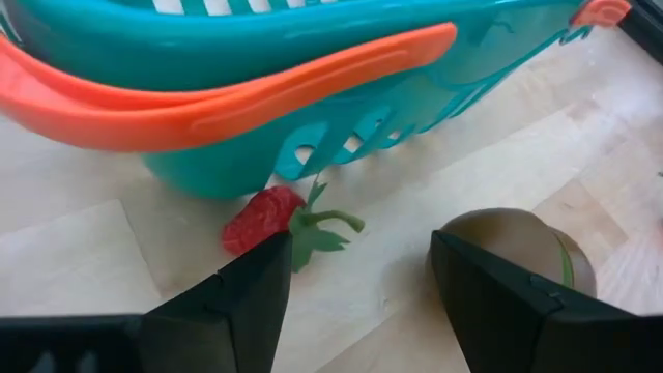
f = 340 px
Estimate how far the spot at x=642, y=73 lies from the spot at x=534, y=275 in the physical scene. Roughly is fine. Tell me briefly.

The distance is about 41 cm.

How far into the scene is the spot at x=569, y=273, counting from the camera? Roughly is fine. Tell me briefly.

12 cm.

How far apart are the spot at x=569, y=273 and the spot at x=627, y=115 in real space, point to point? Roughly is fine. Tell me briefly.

Just about 26 cm.

